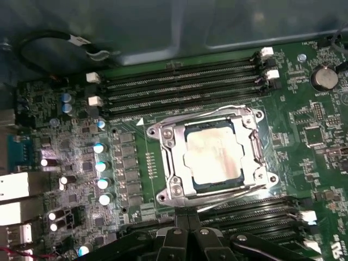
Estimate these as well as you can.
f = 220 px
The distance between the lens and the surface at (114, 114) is 18.3 cm.
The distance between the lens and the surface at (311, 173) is 18.3 cm.
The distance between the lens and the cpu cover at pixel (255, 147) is 18.0 cm.
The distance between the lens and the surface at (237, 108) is 18.7 cm.
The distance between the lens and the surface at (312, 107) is 19.1 cm.
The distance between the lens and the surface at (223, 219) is 17.3 cm.
